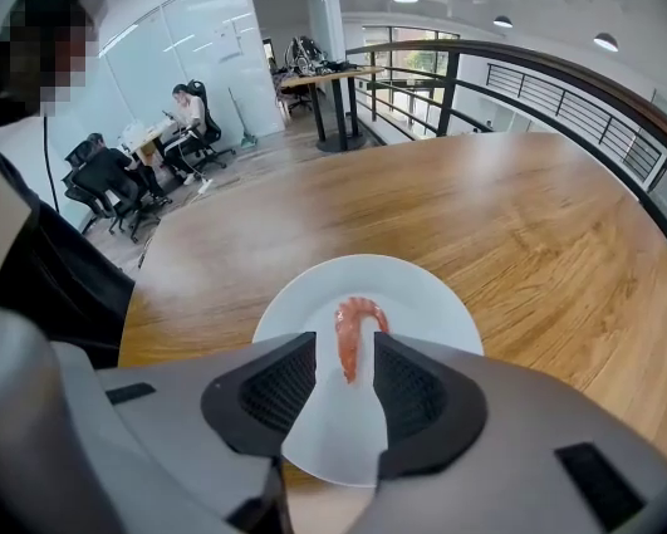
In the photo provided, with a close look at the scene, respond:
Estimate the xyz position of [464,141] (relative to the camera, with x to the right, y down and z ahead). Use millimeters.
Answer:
(224, -212, 243)

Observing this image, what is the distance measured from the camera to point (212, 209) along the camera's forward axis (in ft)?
0.77

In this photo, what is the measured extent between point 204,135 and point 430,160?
7.446ft

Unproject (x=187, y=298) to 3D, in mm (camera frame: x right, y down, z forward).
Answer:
(-147, 34, 167)

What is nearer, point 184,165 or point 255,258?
point 255,258

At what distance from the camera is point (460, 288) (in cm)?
13.0

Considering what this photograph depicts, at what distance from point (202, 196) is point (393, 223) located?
1.96 meters

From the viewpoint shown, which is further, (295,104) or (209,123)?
(295,104)

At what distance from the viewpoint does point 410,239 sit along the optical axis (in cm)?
16.1

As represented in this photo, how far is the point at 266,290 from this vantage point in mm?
158

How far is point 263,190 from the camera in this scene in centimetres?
23.6

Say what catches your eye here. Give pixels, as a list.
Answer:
- white plate (423,304)
- metal railing (593,92)
- orange-pink curled shrimp (352,333)
- wooden table (542,217)

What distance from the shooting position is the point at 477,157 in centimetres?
21.4

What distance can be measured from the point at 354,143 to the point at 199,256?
5.983 feet

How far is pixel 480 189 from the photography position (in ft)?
0.59

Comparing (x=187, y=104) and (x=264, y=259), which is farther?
(x=187, y=104)

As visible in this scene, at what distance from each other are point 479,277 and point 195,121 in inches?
92.01

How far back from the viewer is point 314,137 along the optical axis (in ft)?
5.91
